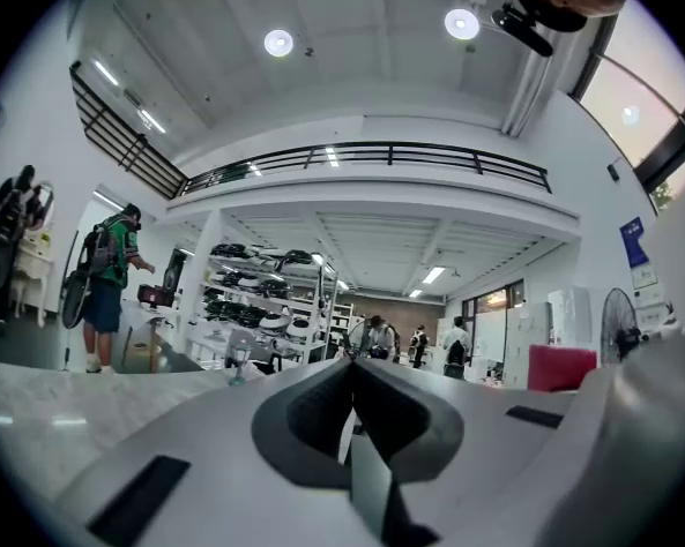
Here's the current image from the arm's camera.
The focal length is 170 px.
When you look at this photo, can you tell me which of the two, the spot at <245, 277> or the spot at <292, 136>, is positioned farther away from the camera that took it?
The farther one is the spot at <292, 136>.
Check if the spot at <226, 376> is closer to camera than the spot at <448, 164>. Reply YES or NO.
YES
How far are the spot at <339, 207> and the spot at <292, 136> from each other?
Somewhere around 10.7 feet.
How far from the camera would you say the spot at <318, 343> is?
That's 6.7 feet.
Camera-to-spot at <339, 207> range?
About 6.6 feet.
